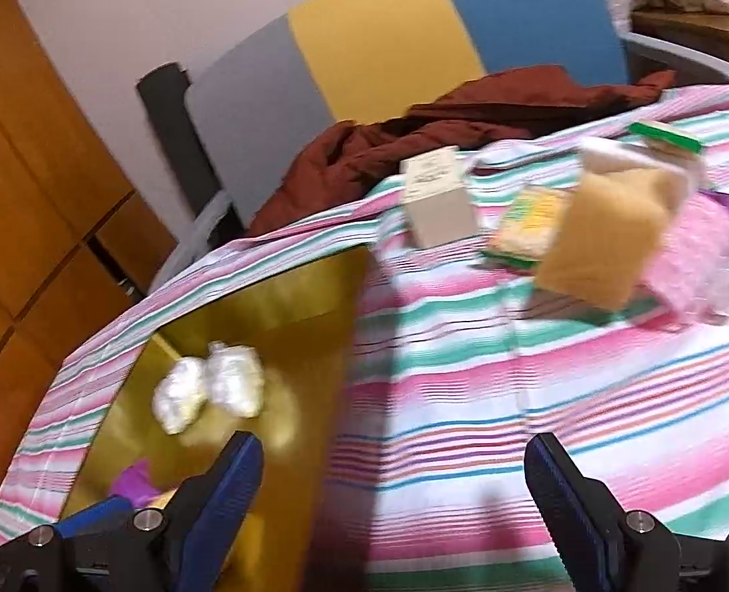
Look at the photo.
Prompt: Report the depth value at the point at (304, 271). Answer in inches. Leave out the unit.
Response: 12.5

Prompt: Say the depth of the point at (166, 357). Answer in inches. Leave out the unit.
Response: 15.7

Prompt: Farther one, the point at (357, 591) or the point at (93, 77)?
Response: point at (93, 77)

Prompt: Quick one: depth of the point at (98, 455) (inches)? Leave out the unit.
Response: 11.6

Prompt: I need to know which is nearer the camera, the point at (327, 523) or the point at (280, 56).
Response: point at (327, 523)

